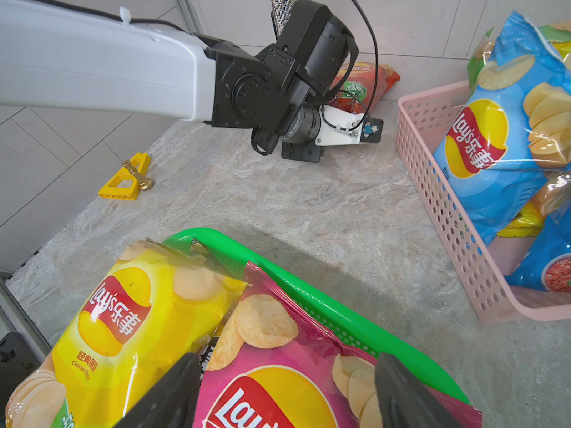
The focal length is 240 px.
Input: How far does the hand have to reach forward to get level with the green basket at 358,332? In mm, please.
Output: 97 mm
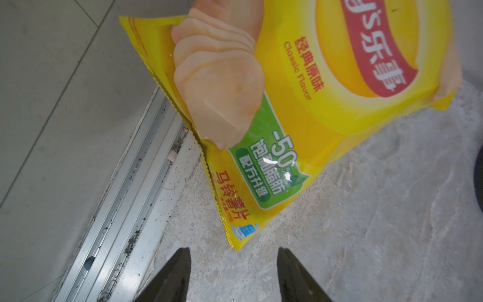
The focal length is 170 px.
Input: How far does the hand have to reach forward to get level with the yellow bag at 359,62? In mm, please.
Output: 37 mm
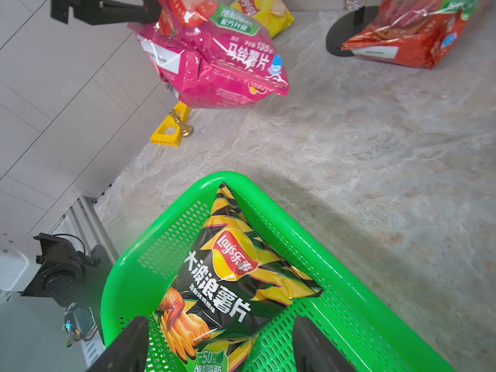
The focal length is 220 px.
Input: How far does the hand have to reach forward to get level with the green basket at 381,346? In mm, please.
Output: 55 mm
